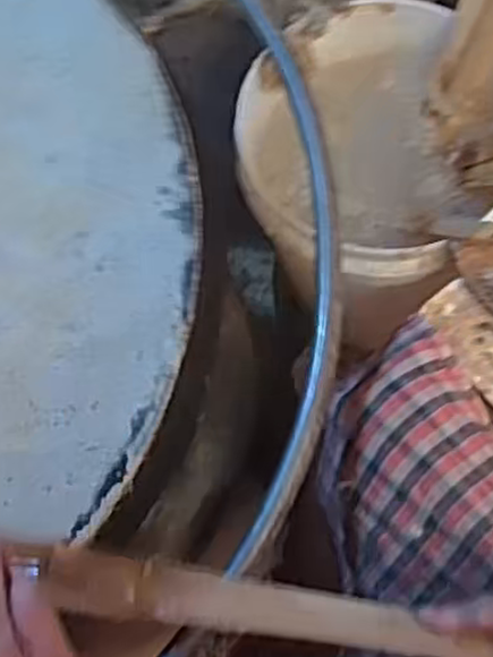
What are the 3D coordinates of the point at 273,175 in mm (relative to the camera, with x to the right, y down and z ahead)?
(34, -160, 877)

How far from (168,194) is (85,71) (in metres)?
0.11

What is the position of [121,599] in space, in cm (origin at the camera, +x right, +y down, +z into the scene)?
(-7.2, 16.2, 47.6)

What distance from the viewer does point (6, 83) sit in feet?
2.05

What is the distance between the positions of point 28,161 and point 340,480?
315 millimetres

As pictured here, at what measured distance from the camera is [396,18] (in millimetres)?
837

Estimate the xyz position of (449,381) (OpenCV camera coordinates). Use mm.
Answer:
(150, 39, 569)

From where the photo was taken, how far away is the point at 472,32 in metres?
0.80

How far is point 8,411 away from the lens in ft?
1.78

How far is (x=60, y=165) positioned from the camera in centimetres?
59.8

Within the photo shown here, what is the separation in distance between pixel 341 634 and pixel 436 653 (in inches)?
2.30

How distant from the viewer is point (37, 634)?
0.46m

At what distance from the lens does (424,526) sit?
0.52 metres

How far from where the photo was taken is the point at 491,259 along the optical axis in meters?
0.70

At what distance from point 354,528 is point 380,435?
74mm

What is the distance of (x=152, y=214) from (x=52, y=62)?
14.1 centimetres

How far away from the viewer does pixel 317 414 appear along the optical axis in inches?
21.23
